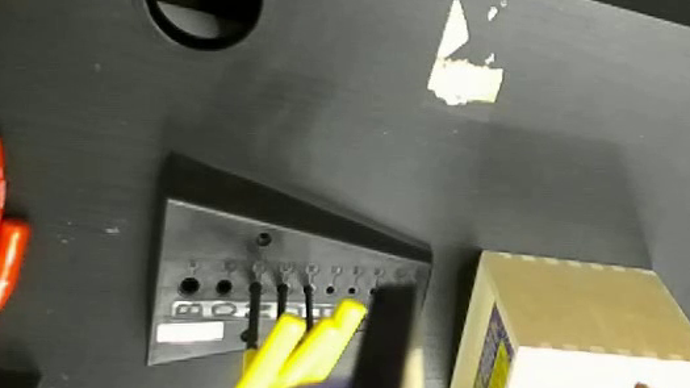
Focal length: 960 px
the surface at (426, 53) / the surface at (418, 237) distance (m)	0.141
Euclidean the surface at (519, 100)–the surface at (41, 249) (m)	0.348
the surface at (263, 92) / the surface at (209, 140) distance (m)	0.050
